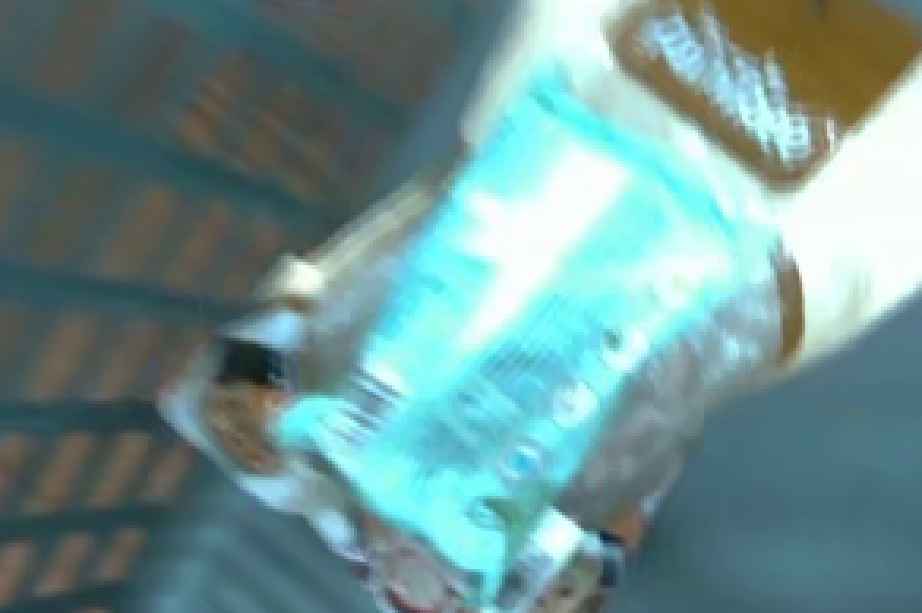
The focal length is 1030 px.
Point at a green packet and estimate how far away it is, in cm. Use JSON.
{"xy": [585, 251], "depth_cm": 25.7}
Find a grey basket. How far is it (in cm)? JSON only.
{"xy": [1, 45], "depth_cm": 18.3}
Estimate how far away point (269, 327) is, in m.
0.306
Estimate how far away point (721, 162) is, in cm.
27.3
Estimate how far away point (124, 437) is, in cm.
28.6
